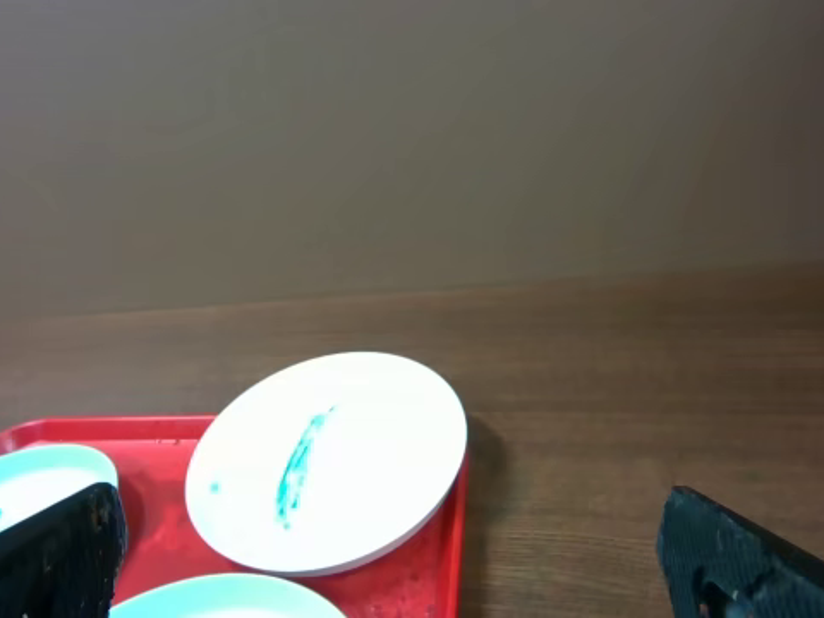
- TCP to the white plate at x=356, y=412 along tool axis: 10.4 in
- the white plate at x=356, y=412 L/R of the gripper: left
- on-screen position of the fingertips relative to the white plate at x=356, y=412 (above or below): below
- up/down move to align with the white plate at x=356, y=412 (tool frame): down: 6.6 in
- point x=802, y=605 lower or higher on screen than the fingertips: lower
